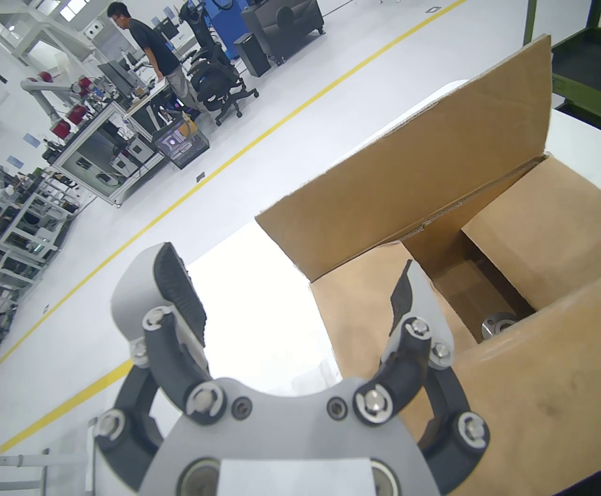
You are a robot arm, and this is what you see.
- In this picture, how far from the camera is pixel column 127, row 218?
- about 2.73 metres
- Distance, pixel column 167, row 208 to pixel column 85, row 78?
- about 1.91 metres
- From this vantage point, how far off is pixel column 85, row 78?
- about 2.35 metres
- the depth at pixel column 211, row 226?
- about 1.83 metres
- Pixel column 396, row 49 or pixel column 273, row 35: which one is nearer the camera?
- pixel column 396, row 49
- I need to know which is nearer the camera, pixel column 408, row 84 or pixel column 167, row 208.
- pixel column 408, row 84
